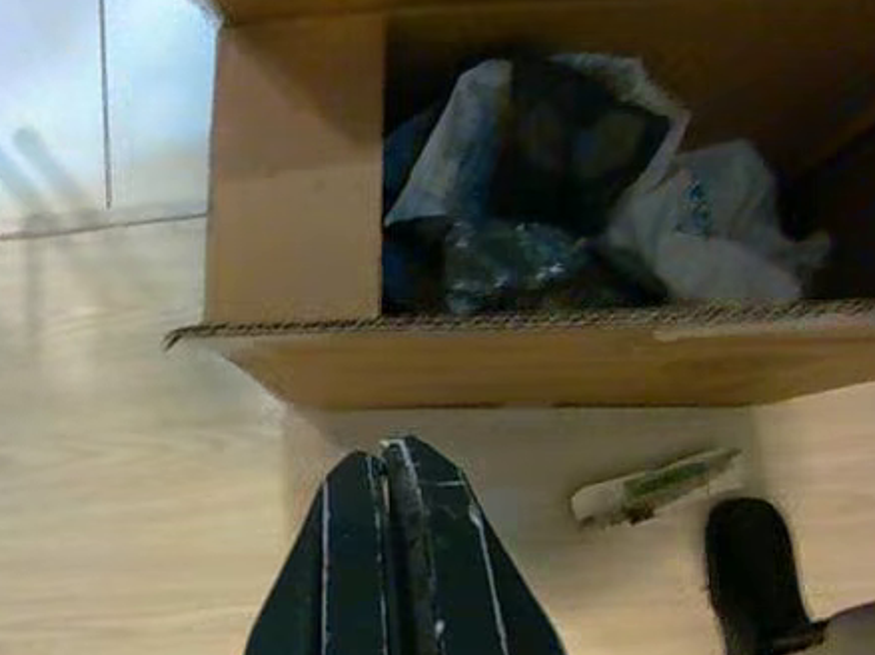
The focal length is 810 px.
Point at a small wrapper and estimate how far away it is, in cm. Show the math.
Position in the image: (656, 486)
Edges: (575, 515), (740, 466)
Apparent size = √((740 - 575)² + (515 - 466)²) = 172 px
True size ≈ 14.0 cm
Distance = focal length · true size / apparent size = 810 · 14.0 / 172 = 65.9 cm
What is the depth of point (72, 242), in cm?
72.7
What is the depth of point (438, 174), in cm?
45.3
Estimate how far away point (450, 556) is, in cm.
7.6
